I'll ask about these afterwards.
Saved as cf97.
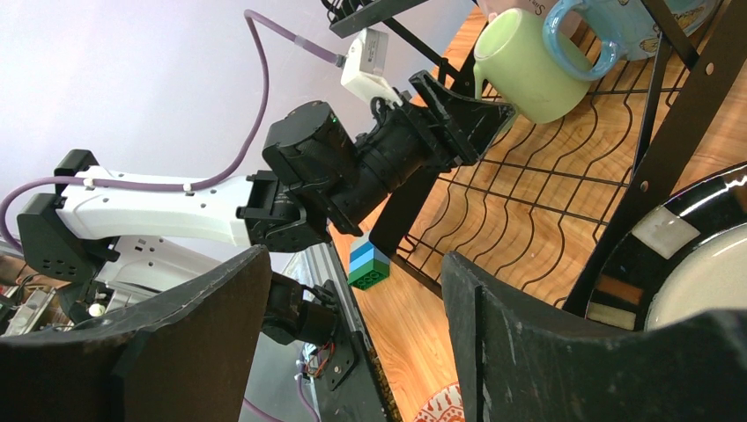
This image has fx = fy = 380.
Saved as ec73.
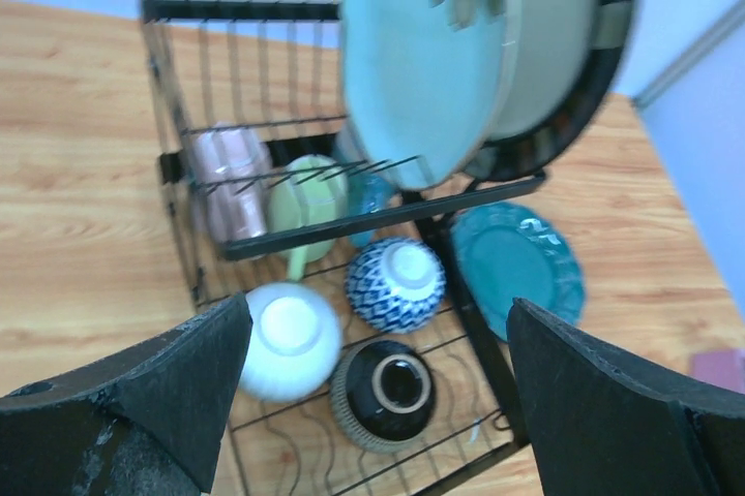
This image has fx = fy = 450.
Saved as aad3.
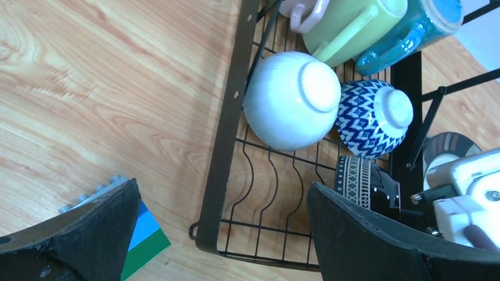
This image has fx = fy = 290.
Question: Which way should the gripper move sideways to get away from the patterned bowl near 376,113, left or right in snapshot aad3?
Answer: left

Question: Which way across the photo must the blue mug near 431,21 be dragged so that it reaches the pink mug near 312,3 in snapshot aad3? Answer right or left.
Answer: left

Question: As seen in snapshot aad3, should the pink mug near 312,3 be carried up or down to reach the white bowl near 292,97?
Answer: down

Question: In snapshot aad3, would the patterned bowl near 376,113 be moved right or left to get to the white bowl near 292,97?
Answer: left

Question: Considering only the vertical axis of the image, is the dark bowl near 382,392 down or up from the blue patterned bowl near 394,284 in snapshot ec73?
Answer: down

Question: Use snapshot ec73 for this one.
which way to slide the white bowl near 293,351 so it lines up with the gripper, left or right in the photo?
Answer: right

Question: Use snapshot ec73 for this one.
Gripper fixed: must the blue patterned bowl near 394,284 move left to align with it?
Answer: yes

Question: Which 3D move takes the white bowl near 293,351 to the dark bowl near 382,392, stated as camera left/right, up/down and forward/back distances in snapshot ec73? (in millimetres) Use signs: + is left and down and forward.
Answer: [-78, 39, 12]

